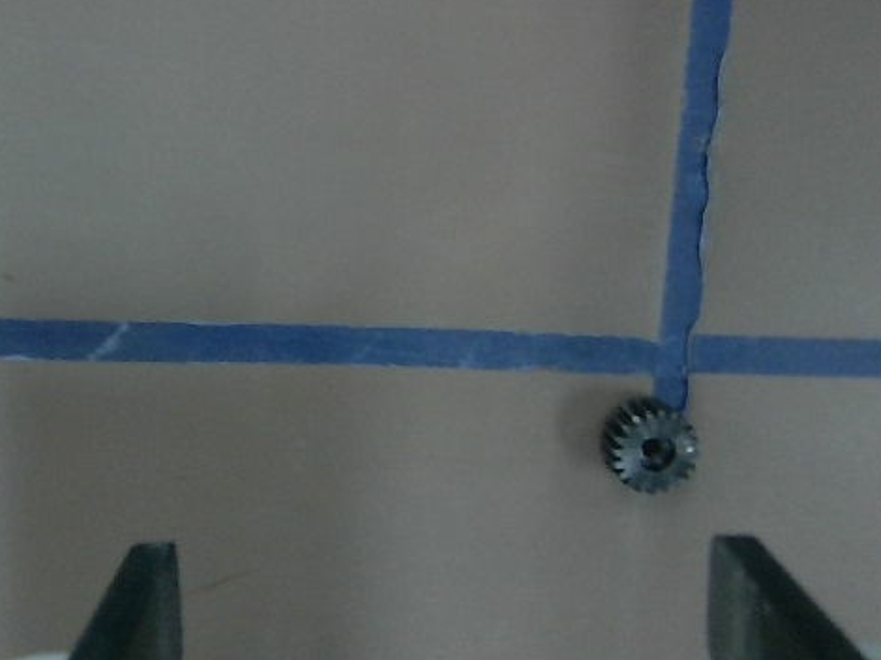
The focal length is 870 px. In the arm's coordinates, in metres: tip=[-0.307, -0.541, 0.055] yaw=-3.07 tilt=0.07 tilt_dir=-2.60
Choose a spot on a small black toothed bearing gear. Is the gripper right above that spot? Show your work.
Small black toothed bearing gear: pixel (651, 443)
Where the gripper would land: (407, 454)
Offset right in the image ≈ 0.061 m
Offset up in the image ≈ 0.002 m
Image right, in the arm's axes = (cos(yaw), sin(yaw)) = (cos(-3.07), sin(-3.07)) = (-0.997, -0.072)
Image up, in the arm's axes = (-sin(yaw), cos(yaw)) = (0.072, -0.997)
Move = offset right · image right + offset up · image up = 0.061 · (-0.997, -0.072) + 0.002 · (0.072, -0.997) = (-0.061, -0.006) m
Target = tip + move = (-0.307, -0.541) + (-0.061, -0.006) = (-0.368, -0.547) m
Distance to move = √((-0.061)² + (-0.006)²) = 0.061 m
Lined up (within 0.02 m)? 0.061 ≥ 0.02, so no
